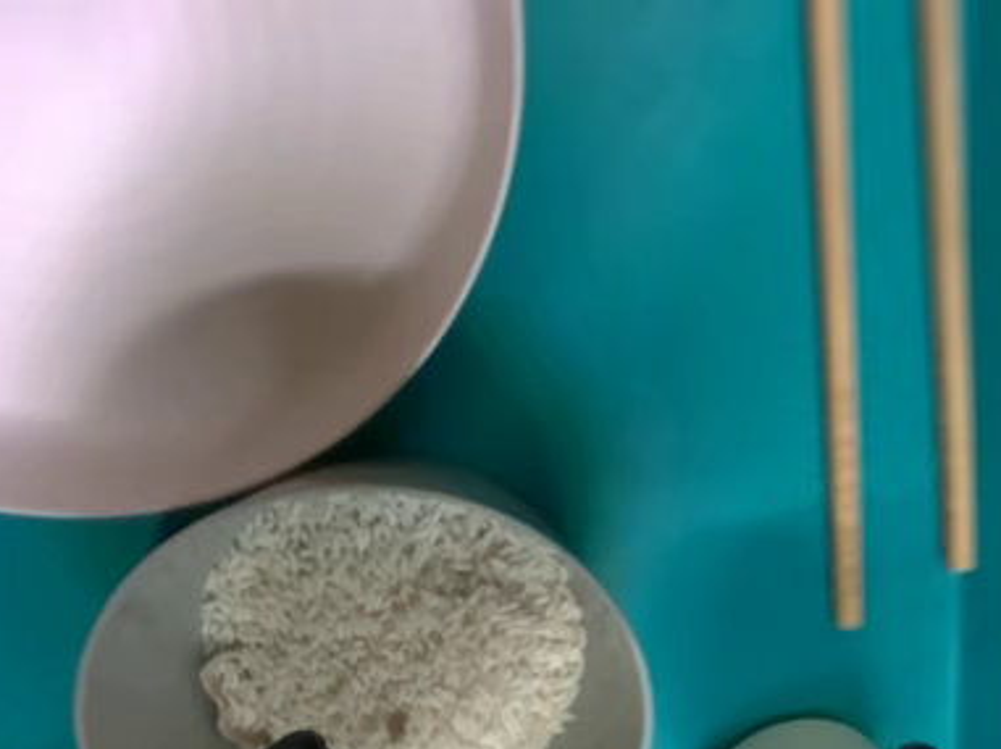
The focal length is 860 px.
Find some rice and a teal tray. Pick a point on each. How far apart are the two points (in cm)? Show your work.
Rice: at (390, 613), depth ≈ 21.7 cm
Teal tray: at (613, 390), depth ≈ 21.1 cm
Offset across the image ≈ 8.0 cm
Depth offset = 21.7 - 21.1 = 0.6 cm
Distance = √(offset across the image² + depth offset²) = √(8.0² + 0.6²) = 8.0 cm
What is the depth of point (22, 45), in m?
0.16
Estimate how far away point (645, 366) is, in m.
0.21
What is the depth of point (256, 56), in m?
0.17
